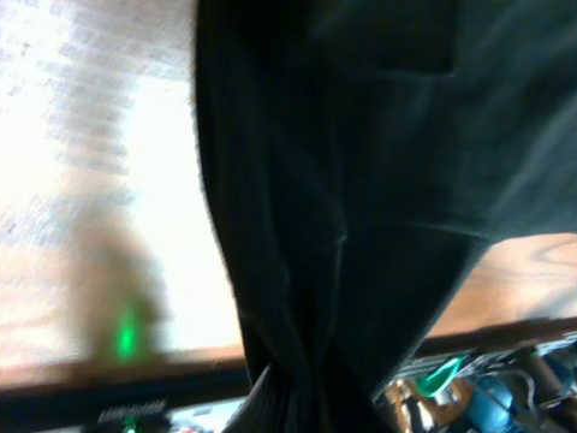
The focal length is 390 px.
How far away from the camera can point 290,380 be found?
0.071 meters

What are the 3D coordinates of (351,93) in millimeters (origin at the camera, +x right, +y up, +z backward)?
(26, 50, -157)

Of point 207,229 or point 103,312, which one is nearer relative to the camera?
point 207,229

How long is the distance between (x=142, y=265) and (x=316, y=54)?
138 mm

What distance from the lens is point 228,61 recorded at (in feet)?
0.446

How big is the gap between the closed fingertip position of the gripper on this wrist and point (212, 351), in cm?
23.1

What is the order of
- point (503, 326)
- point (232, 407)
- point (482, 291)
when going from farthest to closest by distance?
point (503, 326) → point (482, 291) → point (232, 407)

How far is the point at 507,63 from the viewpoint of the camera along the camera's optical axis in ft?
0.556

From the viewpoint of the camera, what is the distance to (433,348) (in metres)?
0.441

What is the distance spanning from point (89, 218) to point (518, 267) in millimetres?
369

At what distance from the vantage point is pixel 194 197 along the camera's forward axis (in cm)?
18.3

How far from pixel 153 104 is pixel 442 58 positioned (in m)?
0.117

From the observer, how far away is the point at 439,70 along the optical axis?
16.2cm

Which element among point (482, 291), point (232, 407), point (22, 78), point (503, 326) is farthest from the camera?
point (503, 326)

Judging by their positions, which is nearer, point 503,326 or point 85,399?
point 85,399

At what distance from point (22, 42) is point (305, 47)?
0.088 m

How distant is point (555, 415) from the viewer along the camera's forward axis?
0.458 meters

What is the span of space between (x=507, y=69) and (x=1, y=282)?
0.831 feet

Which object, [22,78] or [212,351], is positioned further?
[212,351]

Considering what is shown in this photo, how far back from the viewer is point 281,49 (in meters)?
0.137

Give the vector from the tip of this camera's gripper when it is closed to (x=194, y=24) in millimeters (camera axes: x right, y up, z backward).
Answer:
(-33, 96, -32)

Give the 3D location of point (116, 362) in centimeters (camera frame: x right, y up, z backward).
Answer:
(-12.0, -10.1, -27.3)

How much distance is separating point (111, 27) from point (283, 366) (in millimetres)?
112

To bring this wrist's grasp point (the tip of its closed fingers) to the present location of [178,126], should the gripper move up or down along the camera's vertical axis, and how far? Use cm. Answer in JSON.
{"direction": "up", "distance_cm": 6.9}

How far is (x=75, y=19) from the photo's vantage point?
11.7 centimetres

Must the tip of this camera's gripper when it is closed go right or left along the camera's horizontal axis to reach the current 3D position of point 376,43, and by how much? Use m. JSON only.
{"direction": "right", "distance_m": 0.031}

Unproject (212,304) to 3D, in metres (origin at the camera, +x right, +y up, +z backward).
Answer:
(-0.049, -0.057, -0.255)
